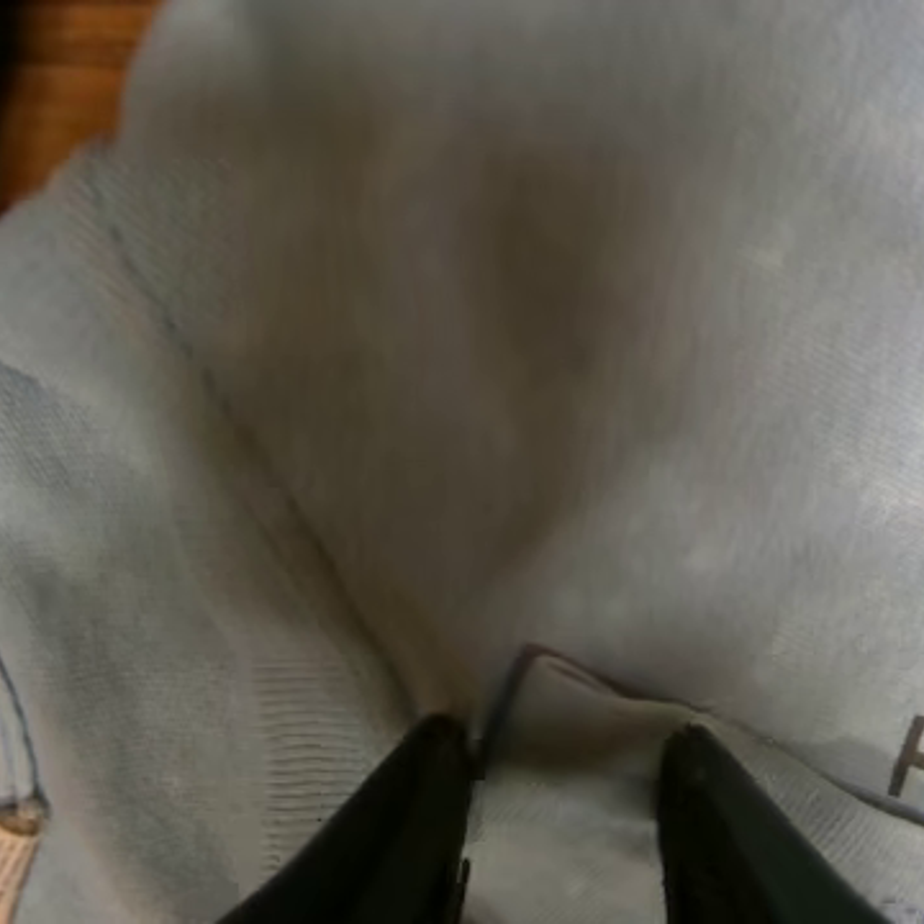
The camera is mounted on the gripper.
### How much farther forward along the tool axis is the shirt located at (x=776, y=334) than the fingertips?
0.6 inches or so.

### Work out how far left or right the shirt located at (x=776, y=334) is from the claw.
0.9 inches right, more or less.

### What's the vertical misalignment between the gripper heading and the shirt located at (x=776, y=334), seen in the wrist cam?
1.8 inches up relative to the gripper axis.

